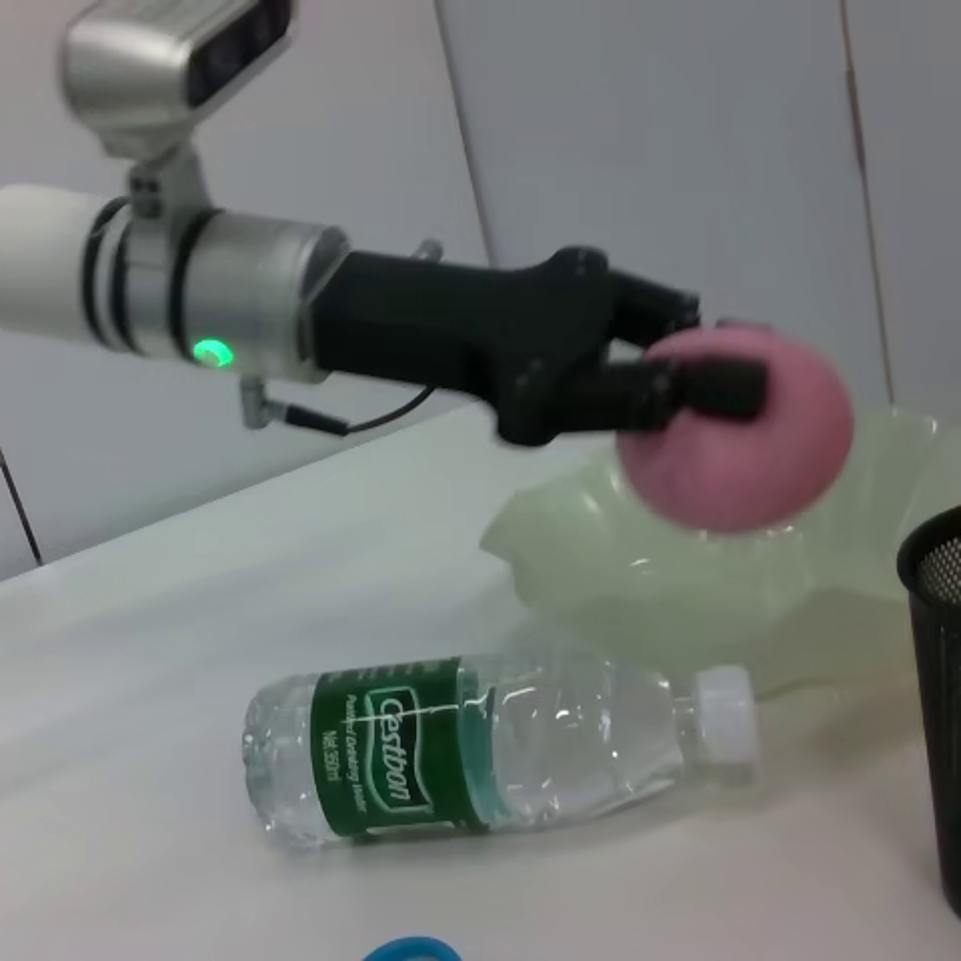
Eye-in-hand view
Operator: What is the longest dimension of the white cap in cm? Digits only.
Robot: 3.2
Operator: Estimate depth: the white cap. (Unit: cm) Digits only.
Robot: 40.4
